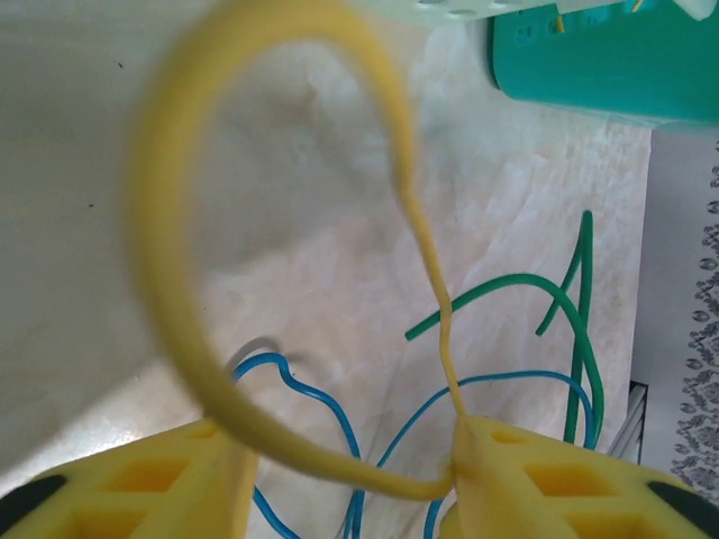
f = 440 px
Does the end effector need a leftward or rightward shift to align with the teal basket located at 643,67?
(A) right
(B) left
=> A
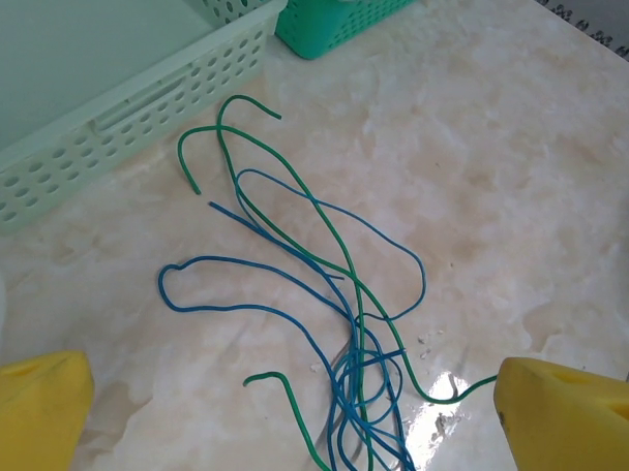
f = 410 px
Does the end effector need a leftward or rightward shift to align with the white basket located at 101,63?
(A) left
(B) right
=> A
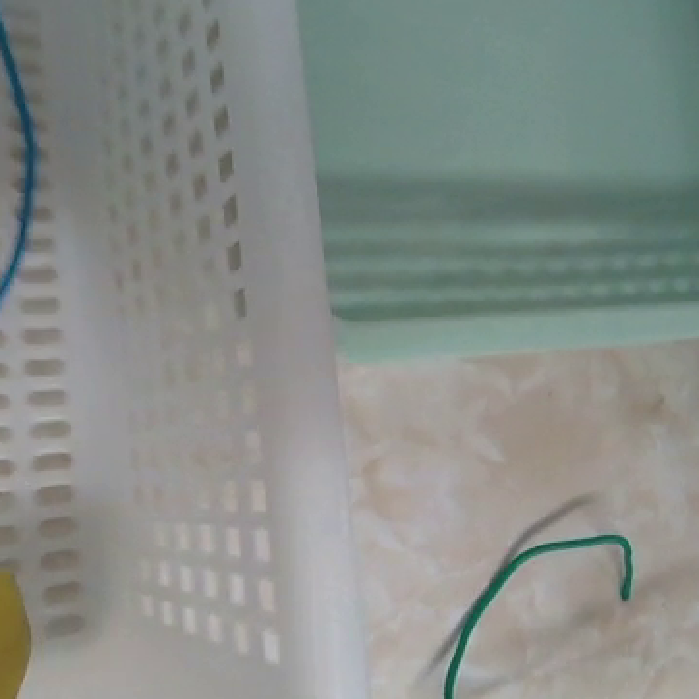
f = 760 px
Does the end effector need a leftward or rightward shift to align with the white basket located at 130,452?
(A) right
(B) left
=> B
